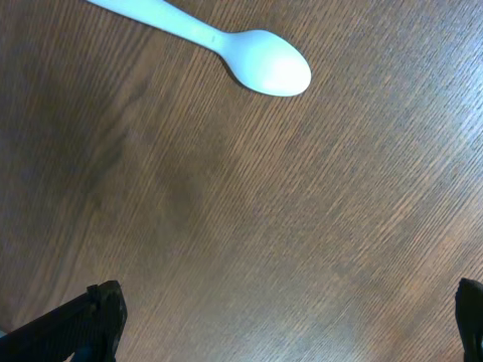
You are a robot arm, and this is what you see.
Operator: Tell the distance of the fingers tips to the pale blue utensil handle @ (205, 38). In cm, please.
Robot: 16.2 cm
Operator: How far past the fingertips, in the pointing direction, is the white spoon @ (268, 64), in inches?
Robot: 5.0 in
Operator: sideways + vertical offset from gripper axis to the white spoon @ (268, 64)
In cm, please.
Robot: 0.9 cm to the left; 5.3 cm up
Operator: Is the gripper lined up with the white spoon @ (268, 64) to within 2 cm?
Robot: nope
